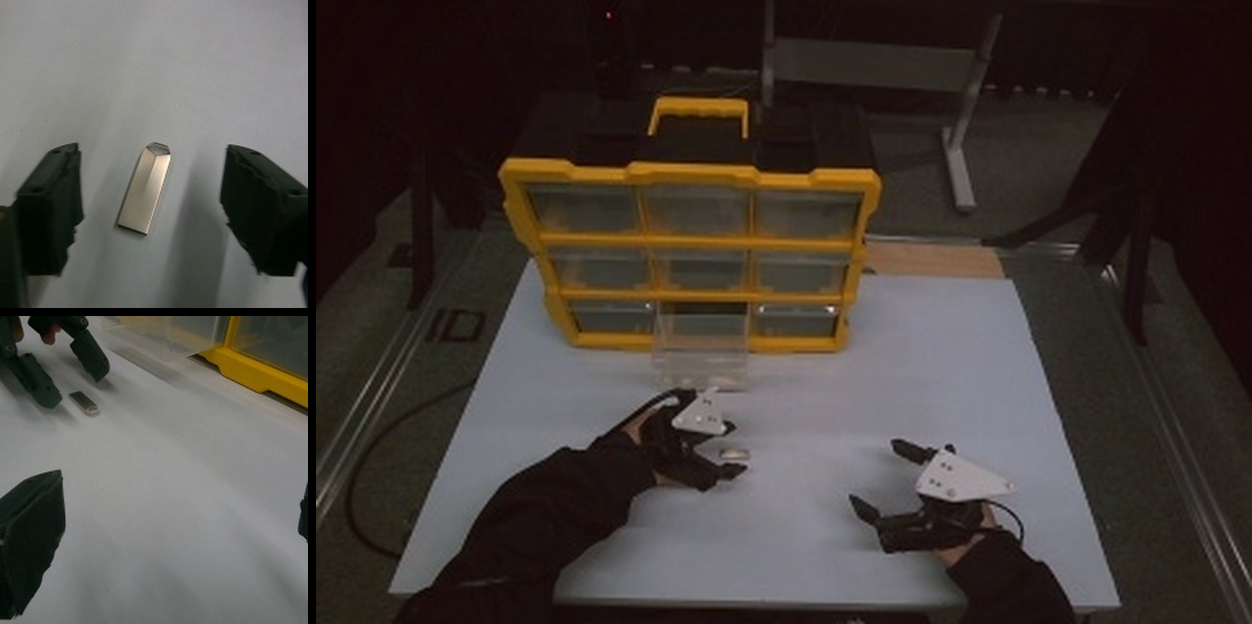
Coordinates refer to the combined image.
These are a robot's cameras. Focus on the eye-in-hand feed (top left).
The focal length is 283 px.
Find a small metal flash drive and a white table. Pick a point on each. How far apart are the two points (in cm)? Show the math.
Small metal flash drive: pixel (145, 186), depth ≈ 11.8 cm
White table: pixel (254, 72), depth ≈ 14.2 cm
Offset in the image plane ≈ 7.9 cm
Depth offset = 14.2 - 11.8 = 2.4 cm
Total distance = √(offset in the image plane² + depth offset²) = √(7.9² + 2.4²) = 8.3 cm
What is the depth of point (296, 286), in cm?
10.2
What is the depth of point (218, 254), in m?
0.107
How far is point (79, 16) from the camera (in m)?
0.164
